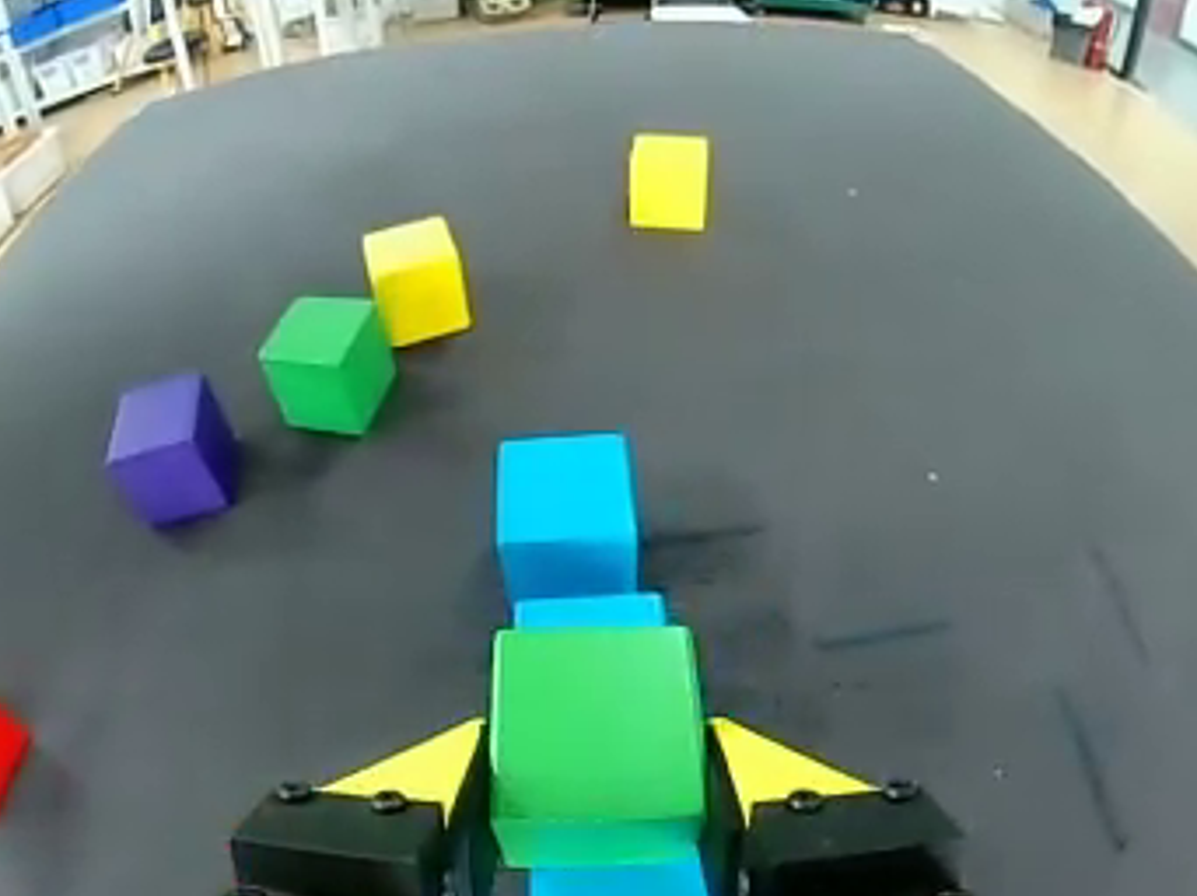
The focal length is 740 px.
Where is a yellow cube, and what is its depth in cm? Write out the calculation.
Position in the image: (411, 260)
Endpoints: (372, 293), (461, 271)
Span in pixels = √((461 - 372)² + (293 - 271)²) = 92 px
True span ≈ 3.0 cm
Depth = focal length · true span / span in pixels = 740 · 3.0 / 92 = 24.1 cm
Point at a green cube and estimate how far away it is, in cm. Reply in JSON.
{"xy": [327, 362], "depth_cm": 19.6}
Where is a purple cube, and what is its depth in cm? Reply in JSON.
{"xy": [169, 453], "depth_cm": 17.7}
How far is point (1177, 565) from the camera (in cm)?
17.8
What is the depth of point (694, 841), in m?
0.09
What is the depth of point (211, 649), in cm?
16.7
